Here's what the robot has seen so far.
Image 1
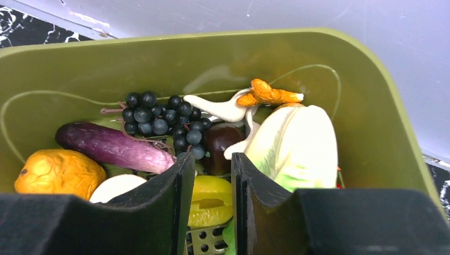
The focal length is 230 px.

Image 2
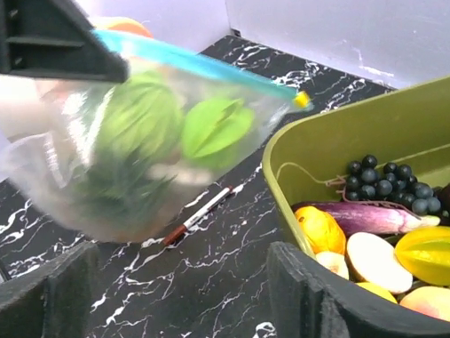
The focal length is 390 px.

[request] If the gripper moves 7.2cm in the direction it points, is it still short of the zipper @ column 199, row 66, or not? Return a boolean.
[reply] True
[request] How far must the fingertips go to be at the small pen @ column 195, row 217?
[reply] Looks like 43.8cm.
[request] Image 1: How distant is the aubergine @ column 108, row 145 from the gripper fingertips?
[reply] That's about 17.2cm.
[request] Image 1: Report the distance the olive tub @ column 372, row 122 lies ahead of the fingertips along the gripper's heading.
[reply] That'd be 7.2cm.
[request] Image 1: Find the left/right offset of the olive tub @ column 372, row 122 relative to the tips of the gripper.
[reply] Maybe 16.2cm right.
